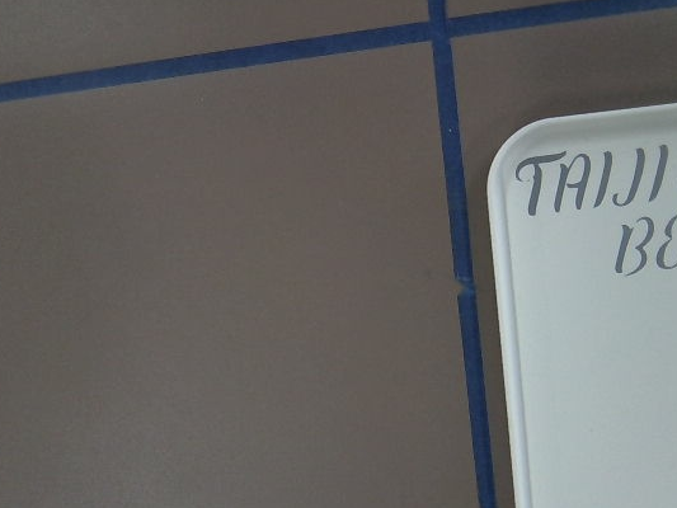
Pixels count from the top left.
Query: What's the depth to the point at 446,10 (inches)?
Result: ~12.3 in
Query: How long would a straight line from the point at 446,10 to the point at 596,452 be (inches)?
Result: ~10.0 in
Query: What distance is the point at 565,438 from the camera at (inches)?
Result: ~12.8 in
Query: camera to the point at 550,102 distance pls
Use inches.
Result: ~12.3 in
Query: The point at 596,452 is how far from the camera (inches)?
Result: ~12.7 in
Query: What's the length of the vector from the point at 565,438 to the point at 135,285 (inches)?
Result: ~10.2 in
